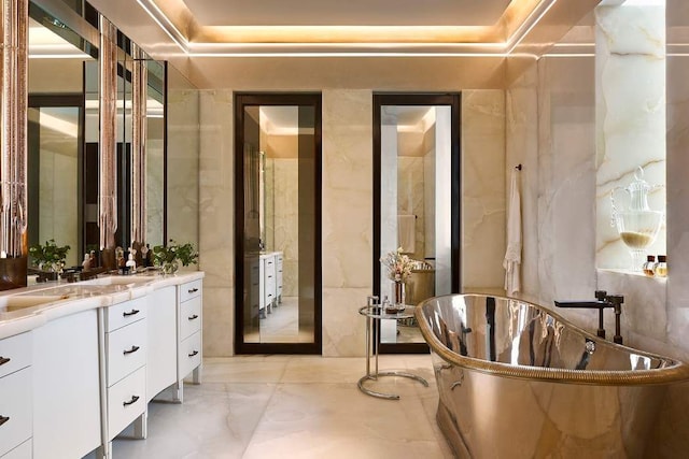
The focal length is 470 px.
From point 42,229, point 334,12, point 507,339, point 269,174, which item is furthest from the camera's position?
point 269,174

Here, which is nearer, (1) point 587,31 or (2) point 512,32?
(1) point 587,31

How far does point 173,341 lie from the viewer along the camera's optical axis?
9.83ft

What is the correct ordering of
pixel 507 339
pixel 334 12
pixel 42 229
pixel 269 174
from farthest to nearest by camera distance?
pixel 269 174 > pixel 334 12 > pixel 507 339 > pixel 42 229

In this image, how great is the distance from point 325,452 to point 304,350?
196cm

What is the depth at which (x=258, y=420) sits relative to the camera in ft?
9.36

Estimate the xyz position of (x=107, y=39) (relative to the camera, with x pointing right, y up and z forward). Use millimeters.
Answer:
(-1512, 1213, 2988)

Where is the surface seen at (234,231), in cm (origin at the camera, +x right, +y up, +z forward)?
(-102, -2, 435)

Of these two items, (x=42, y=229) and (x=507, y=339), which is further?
(x=507, y=339)

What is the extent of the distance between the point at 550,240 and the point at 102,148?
3.05 meters

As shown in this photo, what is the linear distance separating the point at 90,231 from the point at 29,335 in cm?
140

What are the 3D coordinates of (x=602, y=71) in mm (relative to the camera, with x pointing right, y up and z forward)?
(1469, 902, 2674)

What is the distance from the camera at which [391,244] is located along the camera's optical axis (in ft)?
14.5

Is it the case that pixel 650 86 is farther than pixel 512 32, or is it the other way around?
pixel 512 32

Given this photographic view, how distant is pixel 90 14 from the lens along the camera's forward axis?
2.82 meters

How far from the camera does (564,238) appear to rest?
3.11 m

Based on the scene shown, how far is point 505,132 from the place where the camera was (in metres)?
4.31

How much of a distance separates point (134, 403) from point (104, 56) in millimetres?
2114

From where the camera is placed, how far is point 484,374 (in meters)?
1.84

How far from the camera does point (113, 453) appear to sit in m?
2.45

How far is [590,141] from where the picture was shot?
2.78 metres

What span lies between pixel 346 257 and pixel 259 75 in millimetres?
1826

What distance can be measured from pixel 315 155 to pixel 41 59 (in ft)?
7.81
